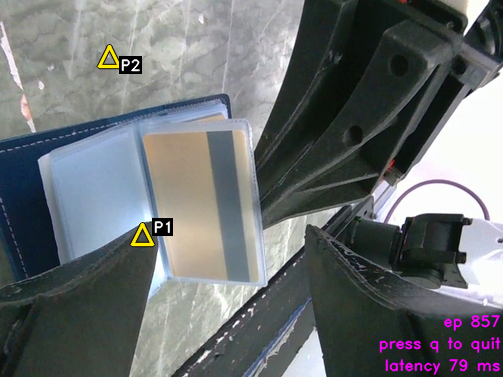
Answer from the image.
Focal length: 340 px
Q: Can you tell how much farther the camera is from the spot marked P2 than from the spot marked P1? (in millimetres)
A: 37 mm
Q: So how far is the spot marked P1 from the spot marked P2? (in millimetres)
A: 95 mm
